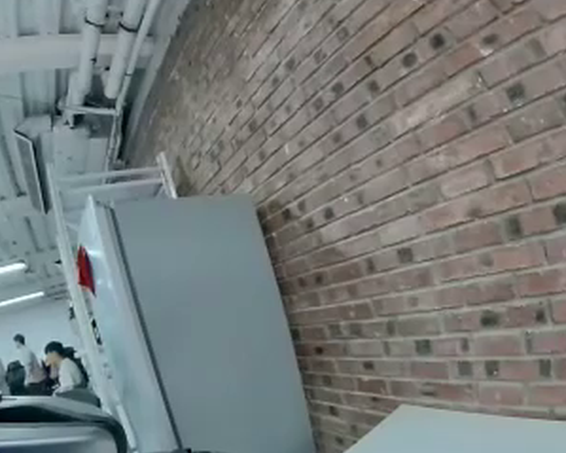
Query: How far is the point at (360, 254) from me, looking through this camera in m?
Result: 0.835 metres.
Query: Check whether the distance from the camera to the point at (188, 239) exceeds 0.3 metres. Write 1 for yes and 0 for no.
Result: 1
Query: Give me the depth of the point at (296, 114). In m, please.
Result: Somewhere near 0.952 metres.
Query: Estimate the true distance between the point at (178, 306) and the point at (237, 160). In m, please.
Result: That's roughly 0.674 metres.
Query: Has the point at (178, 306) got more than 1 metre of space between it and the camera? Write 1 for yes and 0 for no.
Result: 0
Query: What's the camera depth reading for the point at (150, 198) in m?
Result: Depth: 1.544 metres.
